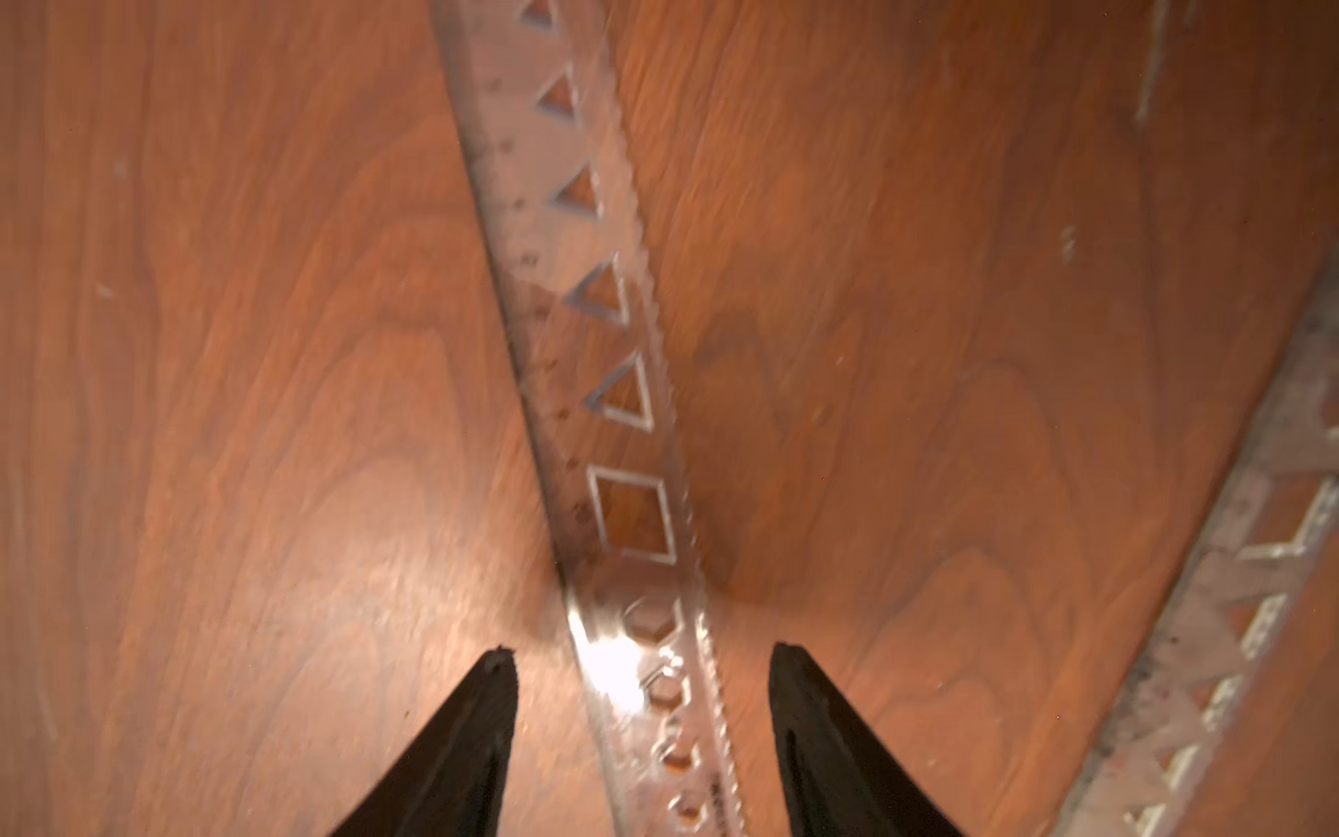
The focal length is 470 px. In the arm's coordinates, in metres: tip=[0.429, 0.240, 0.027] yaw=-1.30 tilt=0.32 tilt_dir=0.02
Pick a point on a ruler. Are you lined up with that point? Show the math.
Ruler: pixel (523, 50)
Going straight down, the gripper lands at: (649, 634)
Offset right in the picture: about -0.024 m
Offset up in the picture: about 0.113 m
Picture right, in the arm's axes = (cos(yaw), sin(yaw)) = (cos(-1.30), sin(-1.30)) = (0.267, -0.964)
Picture up, in the arm's axes = (-sin(yaw), cos(yaw)) = (0.964, 0.267)
Move = offset right * picture right + offset up * picture up = -0.024 * (0.267, -0.964) + 0.113 * (0.964, 0.267) = (0.103, 0.053) m
New position = tip + move = (0.429, 0.240) + (0.103, 0.053) = (0.532, 0.293) m
Distance to move = sqrt(0.103^2 + 0.053^2) = 0.116 m
Lined up (within 0.02 m)? 0.116 >= 0.02, so no
